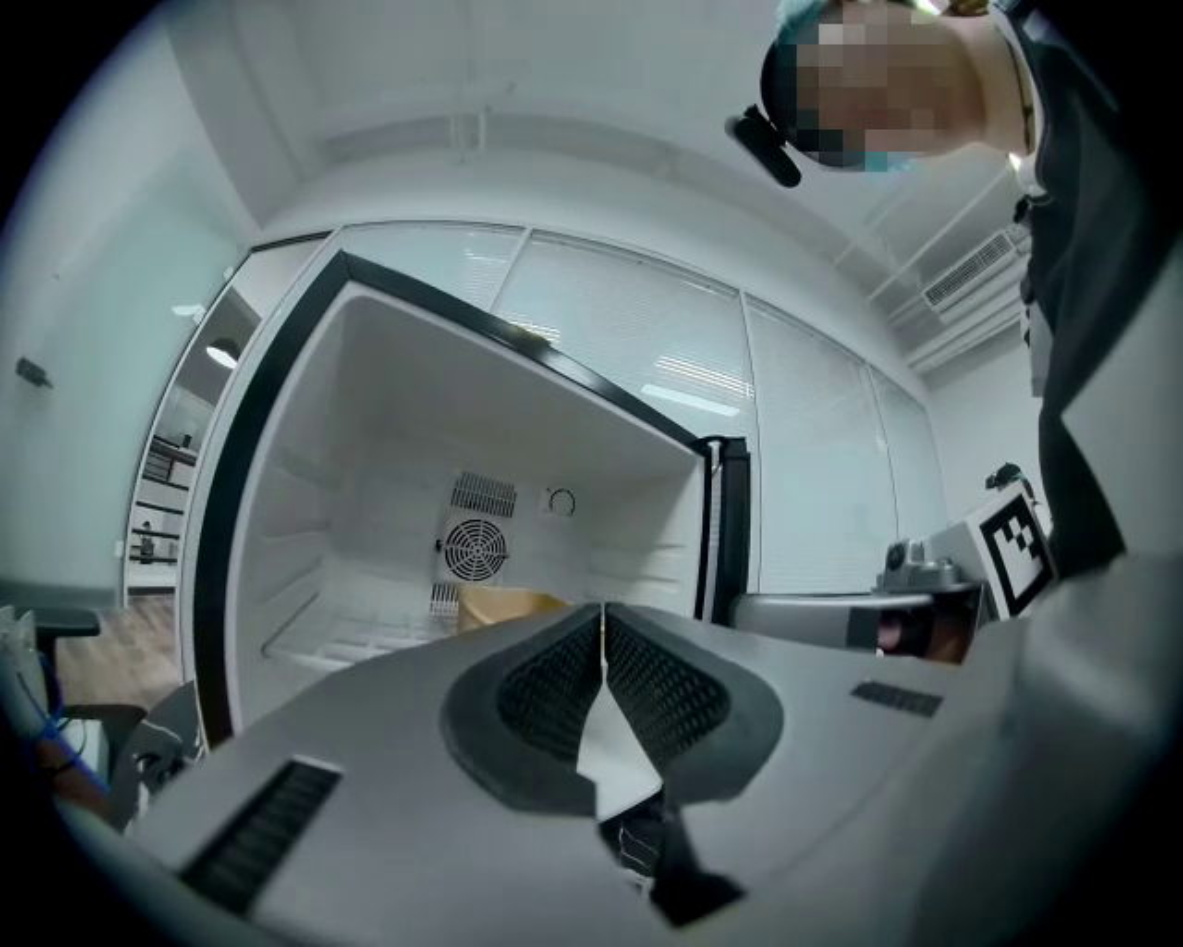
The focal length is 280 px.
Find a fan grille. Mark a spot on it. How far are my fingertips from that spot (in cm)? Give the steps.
Where the fingertips would meet: pixel (614, 599), depth ≈ 11.0 cm
Fan grille: pixel (472, 550), depth ≈ 33.5 cm
Forward = object depth - fingertip depth = 33.5 - 11.0 = 22.5 cm
Right of the fingertips ≈ -16.7 cm
Down from the fingertips ≈ 4.8 cm
Straight-line distance = sqrt(forward^2 + right^2 + down^2) = sqrt(22.5^2 + (-16.7)^2 + 4.8^2) = 28.4 cm
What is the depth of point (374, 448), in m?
0.28
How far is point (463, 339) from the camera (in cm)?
17.1
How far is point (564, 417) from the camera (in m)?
0.26
